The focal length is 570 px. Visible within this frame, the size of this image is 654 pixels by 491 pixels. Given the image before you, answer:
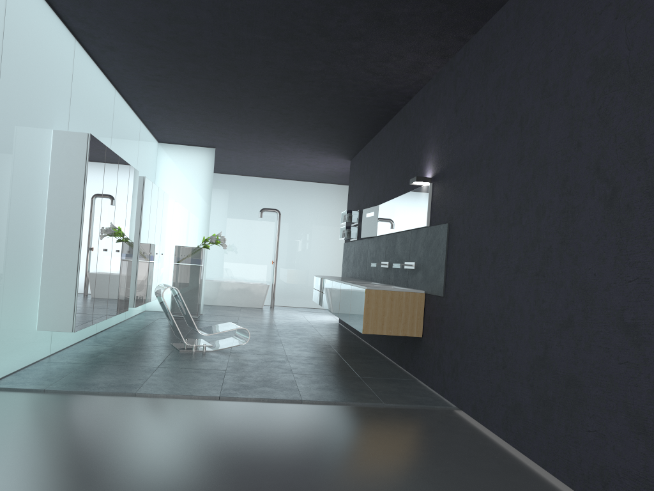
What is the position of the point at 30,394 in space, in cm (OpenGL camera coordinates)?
(-261, -120, -499)

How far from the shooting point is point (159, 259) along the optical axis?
11675 mm

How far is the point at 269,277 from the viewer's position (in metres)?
16.8

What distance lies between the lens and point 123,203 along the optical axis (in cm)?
811

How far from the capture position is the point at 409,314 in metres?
6.79

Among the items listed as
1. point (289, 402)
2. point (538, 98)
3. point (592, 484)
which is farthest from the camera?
point (289, 402)

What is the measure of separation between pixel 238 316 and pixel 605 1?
34.3ft

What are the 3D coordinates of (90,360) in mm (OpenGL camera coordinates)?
(-2757, -1192, -6598)

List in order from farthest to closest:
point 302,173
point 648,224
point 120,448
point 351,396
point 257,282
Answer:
point 257,282
point 302,173
point 351,396
point 120,448
point 648,224

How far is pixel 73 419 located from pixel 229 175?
42.3 ft

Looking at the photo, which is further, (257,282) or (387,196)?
(257,282)

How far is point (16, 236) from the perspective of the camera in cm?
551

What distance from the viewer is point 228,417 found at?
4.70 metres

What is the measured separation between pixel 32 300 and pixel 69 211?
3.39ft

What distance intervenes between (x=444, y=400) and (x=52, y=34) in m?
5.65

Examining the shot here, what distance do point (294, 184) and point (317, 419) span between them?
12.6 m

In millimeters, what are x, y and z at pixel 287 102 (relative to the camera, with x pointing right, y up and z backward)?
(-612, 2415, -8819)

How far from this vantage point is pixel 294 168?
14.9m

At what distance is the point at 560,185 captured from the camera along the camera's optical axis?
3.97m

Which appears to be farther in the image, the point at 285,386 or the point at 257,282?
the point at 257,282

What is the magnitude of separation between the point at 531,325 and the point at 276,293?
1297 centimetres

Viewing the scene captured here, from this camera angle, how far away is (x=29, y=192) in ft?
18.8

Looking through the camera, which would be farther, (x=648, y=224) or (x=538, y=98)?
(x=538, y=98)
